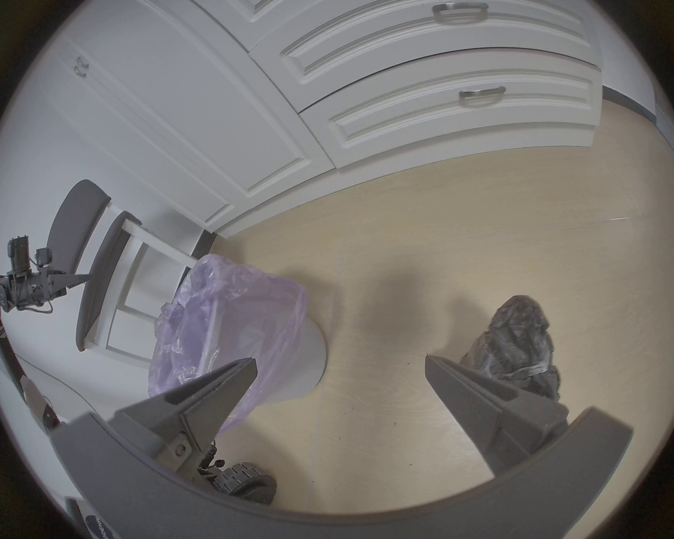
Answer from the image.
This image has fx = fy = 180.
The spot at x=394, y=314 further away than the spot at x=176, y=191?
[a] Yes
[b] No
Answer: b
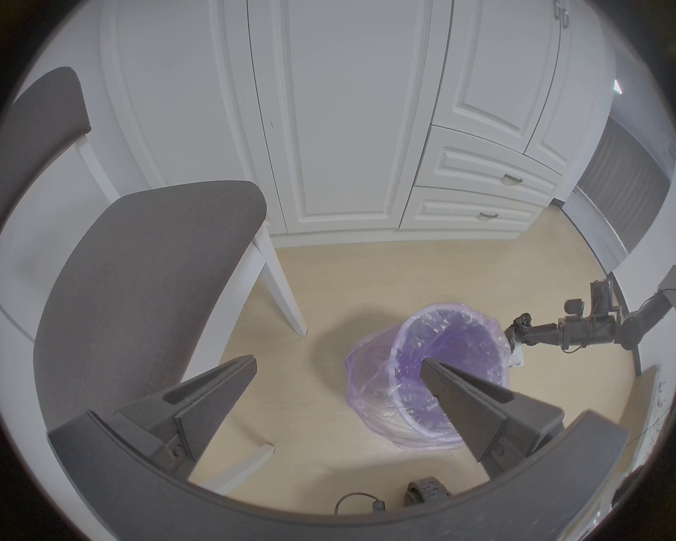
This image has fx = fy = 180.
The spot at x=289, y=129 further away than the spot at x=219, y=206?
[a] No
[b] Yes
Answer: b
